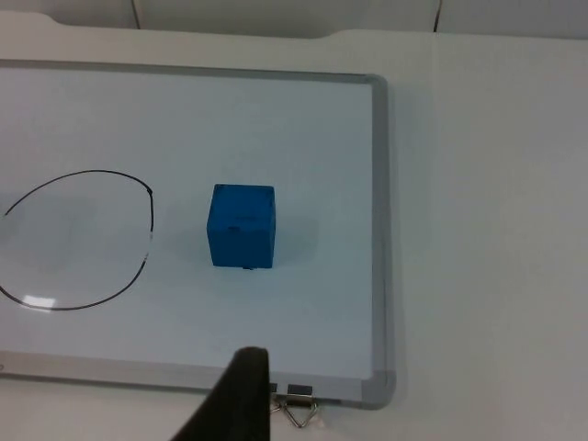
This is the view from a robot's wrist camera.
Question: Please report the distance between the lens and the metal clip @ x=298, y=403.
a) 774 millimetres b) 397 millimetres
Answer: b) 397 millimetres

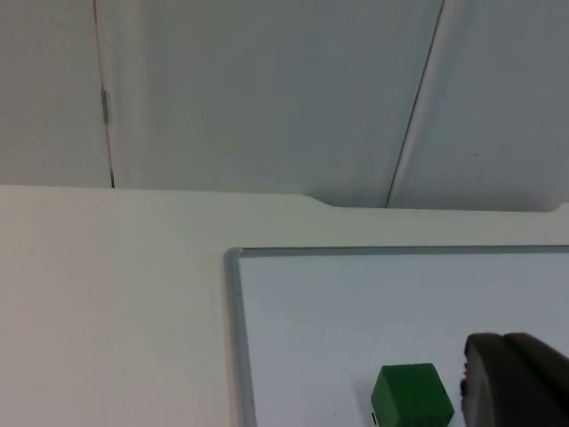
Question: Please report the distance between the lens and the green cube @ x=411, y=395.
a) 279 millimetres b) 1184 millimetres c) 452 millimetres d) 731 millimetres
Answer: c) 452 millimetres

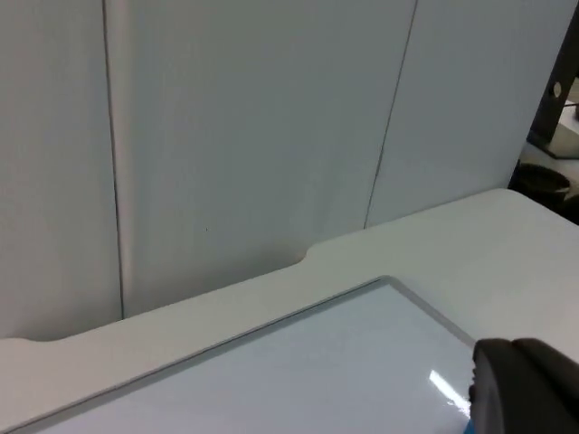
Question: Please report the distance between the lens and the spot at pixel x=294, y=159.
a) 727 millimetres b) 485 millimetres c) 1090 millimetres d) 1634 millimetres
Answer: a) 727 millimetres

